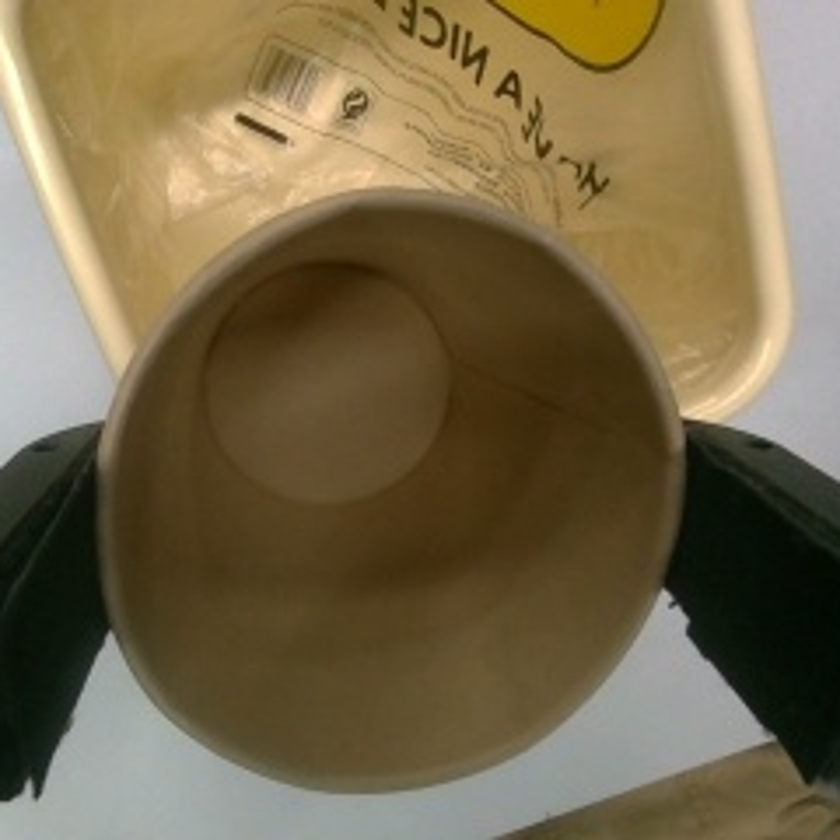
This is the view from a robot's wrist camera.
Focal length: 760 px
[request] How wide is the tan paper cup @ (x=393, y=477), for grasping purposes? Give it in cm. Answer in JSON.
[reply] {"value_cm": 7}
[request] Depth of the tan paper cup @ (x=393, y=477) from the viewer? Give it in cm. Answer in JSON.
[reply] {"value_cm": 17}
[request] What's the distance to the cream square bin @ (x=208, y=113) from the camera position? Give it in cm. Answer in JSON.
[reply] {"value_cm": 28}
